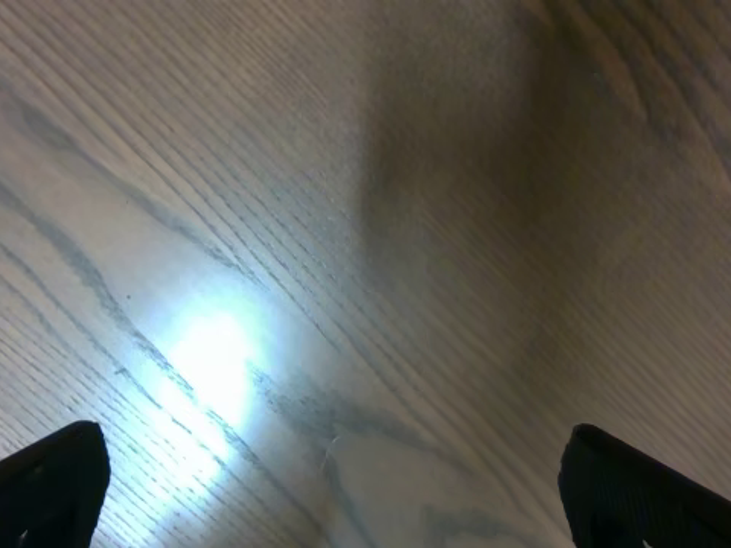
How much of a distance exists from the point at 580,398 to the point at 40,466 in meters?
0.249

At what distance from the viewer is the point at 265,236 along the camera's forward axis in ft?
0.799

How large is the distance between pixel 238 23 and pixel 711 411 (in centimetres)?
30.5

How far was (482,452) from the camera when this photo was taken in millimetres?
263

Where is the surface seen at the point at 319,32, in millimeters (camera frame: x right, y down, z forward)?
(-22, -114, 232)

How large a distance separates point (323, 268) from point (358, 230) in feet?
0.084

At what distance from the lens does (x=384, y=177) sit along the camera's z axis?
0.794ft

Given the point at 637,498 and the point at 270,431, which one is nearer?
the point at 637,498

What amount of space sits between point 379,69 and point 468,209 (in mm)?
79

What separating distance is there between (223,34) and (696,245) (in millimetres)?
251

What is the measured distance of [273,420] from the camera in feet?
0.841

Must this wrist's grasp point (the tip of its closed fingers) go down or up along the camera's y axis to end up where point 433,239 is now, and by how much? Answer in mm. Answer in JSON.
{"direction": "up", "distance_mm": 51}

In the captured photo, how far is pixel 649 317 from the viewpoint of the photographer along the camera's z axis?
256 mm

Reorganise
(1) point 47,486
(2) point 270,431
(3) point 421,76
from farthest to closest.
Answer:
(2) point 270,431 → (3) point 421,76 → (1) point 47,486

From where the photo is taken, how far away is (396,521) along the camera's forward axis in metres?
0.267

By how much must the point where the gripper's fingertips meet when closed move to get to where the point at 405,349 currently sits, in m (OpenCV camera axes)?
(0.028, 0.004, 0.159)

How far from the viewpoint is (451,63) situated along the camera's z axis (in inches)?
9.30

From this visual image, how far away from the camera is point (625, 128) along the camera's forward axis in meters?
0.243

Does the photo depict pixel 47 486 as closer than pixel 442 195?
Yes

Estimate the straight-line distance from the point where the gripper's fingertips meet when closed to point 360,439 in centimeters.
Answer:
17.3

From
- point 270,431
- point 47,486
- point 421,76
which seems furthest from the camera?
point 270,431

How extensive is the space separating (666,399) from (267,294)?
0.211 metres

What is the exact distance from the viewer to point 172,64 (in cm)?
23.1

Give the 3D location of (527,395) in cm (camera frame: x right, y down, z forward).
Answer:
(8.3, 6.2, 25.9)

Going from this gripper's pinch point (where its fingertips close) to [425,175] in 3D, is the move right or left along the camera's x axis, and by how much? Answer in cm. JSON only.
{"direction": "right", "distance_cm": 3.7}

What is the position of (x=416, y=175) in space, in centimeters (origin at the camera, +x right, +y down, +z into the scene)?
(2.4, -4.8, 24.2)

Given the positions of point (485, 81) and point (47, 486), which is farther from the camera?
point (485, 81)
